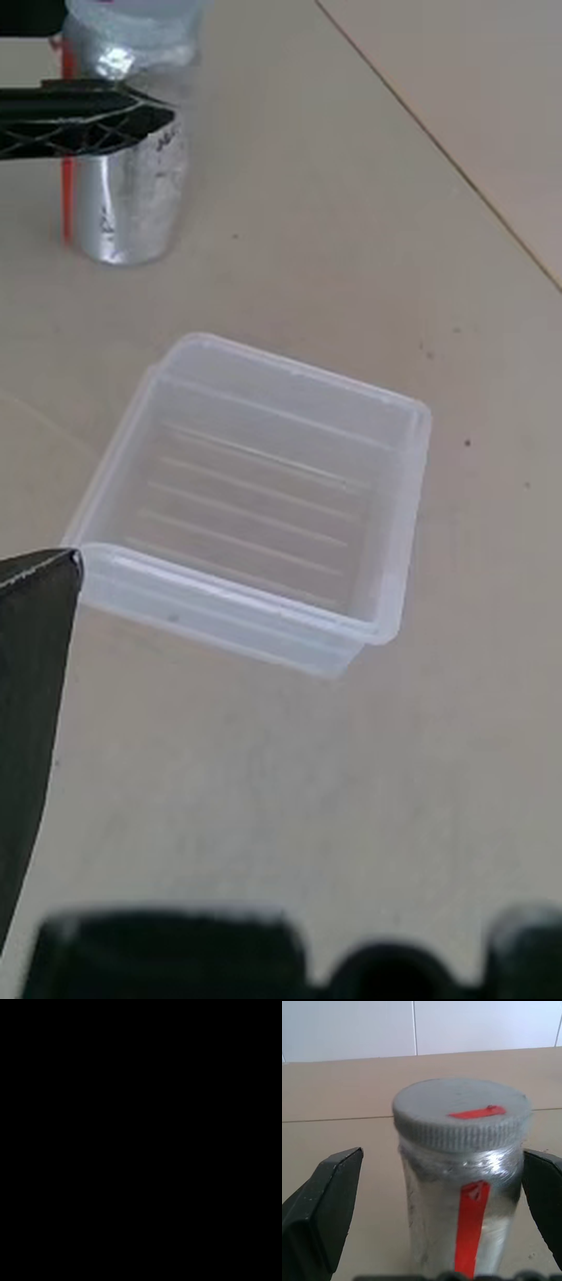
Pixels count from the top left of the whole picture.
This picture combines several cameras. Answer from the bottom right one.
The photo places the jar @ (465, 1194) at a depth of 3 inches.
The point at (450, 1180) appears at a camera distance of 3 inches.
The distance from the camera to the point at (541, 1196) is 3 inches.
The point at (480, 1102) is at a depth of 3 inches.
